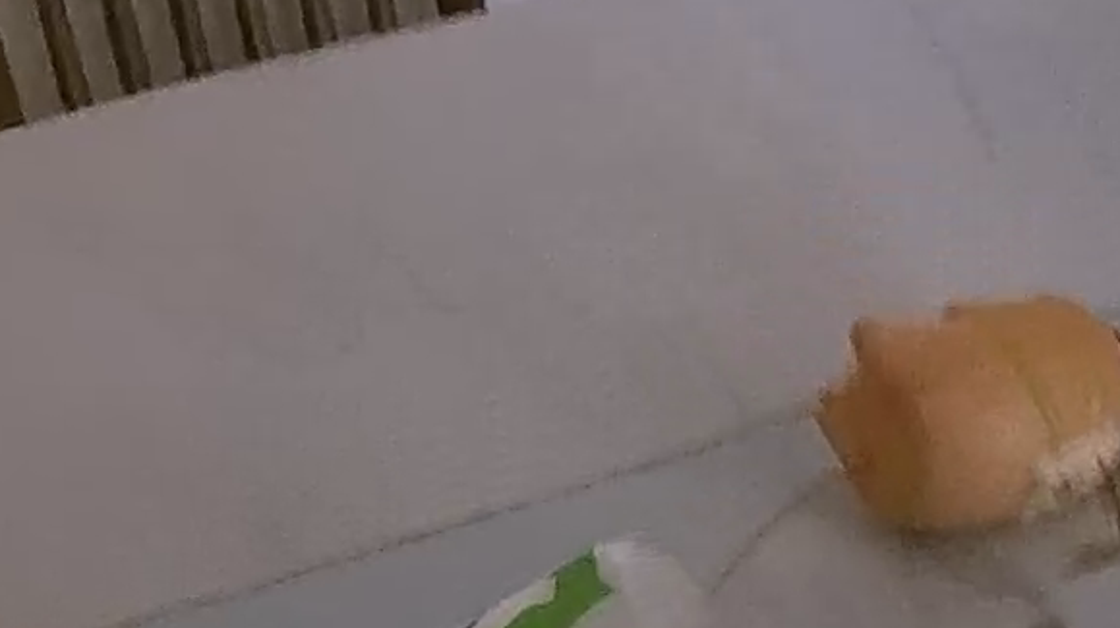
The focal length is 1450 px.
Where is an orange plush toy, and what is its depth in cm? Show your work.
Location: (981, 414)
Endpoints: (974, 305), (996, 524)
Size in the image = sqrt((996 - 974)^2 + (524 - 305)^2) = 220 px
Actual size ≈ 4.8 cm
Distance from the camera = focal length * actual size / size in the image = 1450 * 4.8 / 220 = 31.6 cm
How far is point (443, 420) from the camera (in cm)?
37.3
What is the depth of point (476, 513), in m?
0.343
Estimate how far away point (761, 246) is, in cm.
43.0
